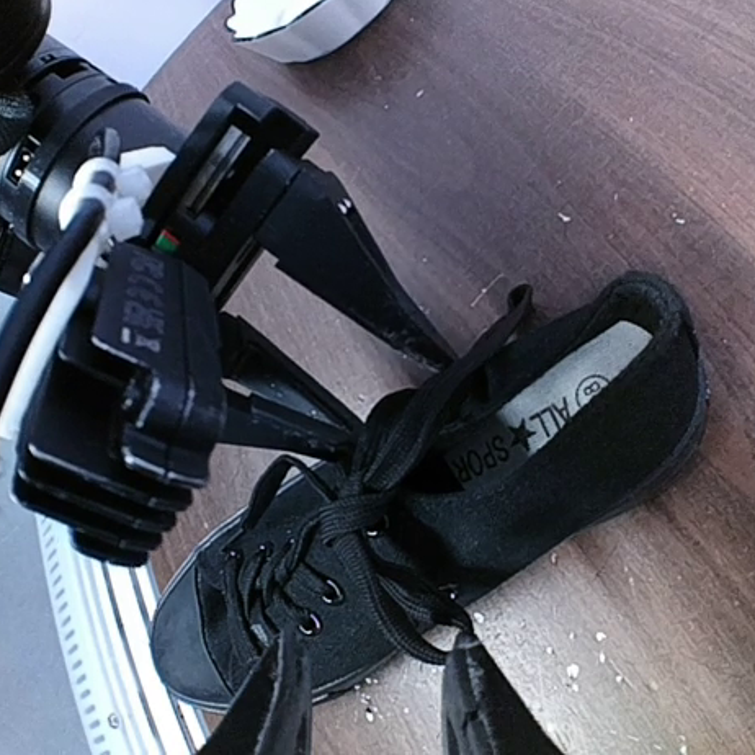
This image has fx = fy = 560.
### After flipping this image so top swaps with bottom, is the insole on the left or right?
right

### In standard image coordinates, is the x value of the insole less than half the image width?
no

